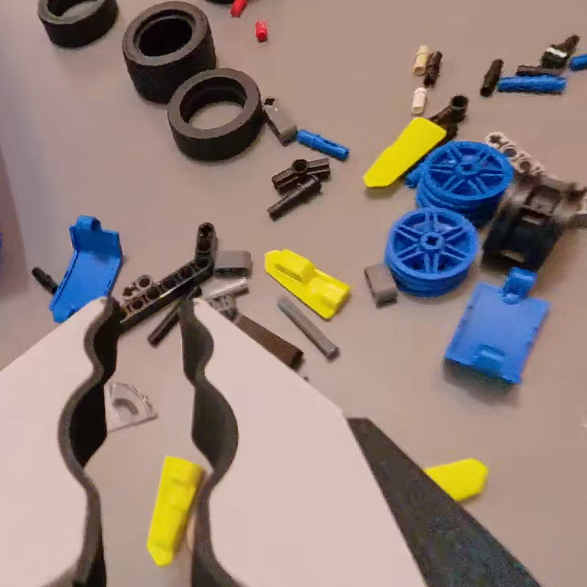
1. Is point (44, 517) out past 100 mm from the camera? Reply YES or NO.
NO.
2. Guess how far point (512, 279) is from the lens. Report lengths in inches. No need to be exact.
Maybe 9 in.
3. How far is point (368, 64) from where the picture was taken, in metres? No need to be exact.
About 0.30 m from the camera.
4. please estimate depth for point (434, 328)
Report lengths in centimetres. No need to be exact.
Somewhere near 24 cm.
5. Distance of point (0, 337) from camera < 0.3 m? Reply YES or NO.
YES.
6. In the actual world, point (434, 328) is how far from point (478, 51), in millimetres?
Just about 136 mm.
